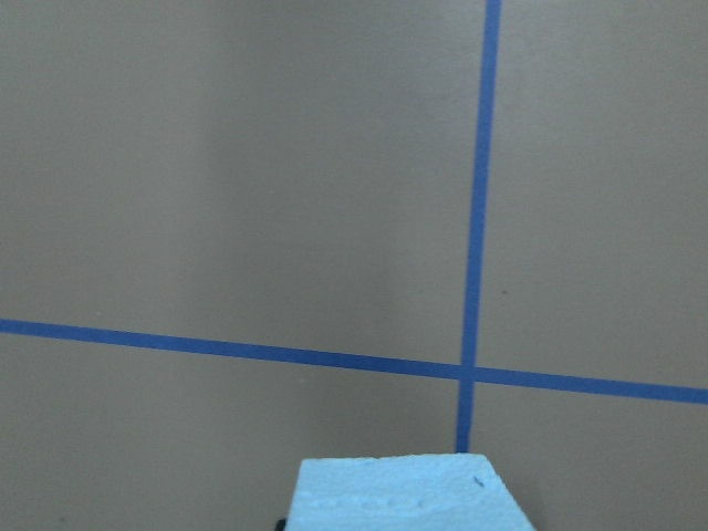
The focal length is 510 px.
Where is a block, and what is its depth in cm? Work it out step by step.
Position in the image: (436, 491)
Edge pixels: (294, 492), (508, 492)
Size in pixels = 508 - 294 = 214 px
True size: about 5.9 cm
Depth = focal length * true size / size in pixels = 510 * 5.9 / 214 = 14.1 cm
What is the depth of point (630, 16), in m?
0.337
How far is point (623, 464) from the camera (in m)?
0.335
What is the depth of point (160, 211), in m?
0.365
